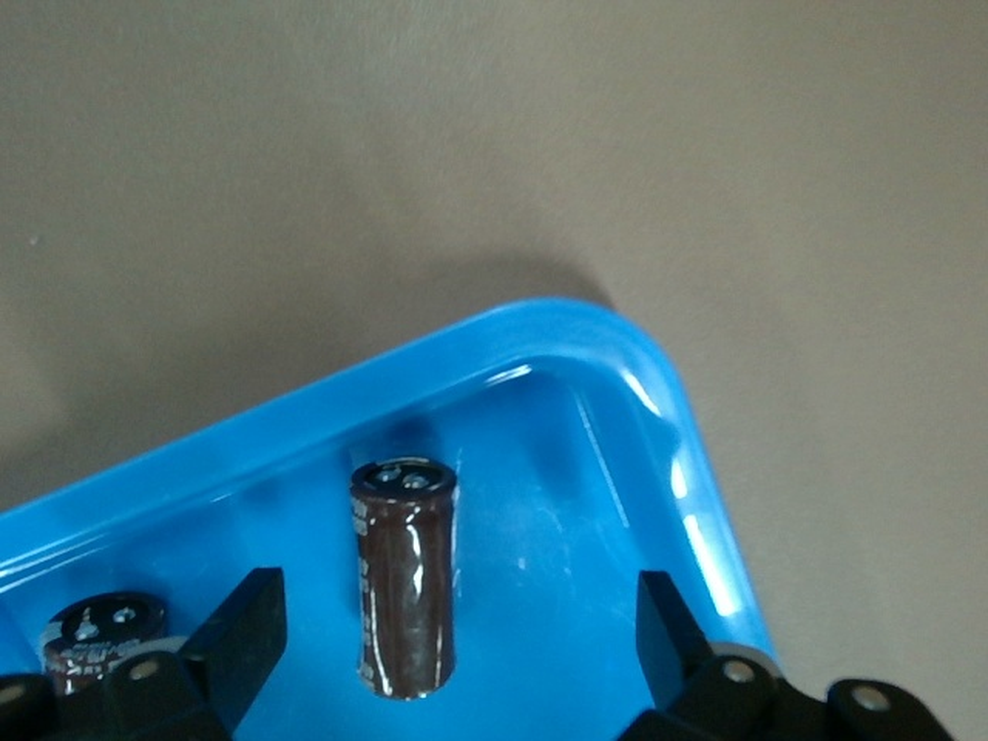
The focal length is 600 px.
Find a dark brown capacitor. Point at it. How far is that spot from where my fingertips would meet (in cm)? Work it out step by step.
Where the fingertips would meet: pixel (461, 603), depth ≈ 16.4 cm
Dark brown capacitor: pixel (403, 494), depth ≈ 15.4 cm
Forward = object depth - fingertip depth = 15.4 - 16.4 = -1.0 cm
Right of the fingertips ≈ -1.4 cm
Down from the fingertips ≈ -3.2 cm
Straight-line distance = √(forward² + right² + down²) = √((-1.0)² + (-1.4)² + (-3.2)²) = 3.6 cm
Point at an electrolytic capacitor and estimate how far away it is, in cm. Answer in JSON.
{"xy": [98, 632], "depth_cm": 16.7}
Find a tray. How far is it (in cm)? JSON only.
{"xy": [553, 408], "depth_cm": 17.5}
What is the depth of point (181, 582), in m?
0.185
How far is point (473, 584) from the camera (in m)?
0.189
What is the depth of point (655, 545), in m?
0.178
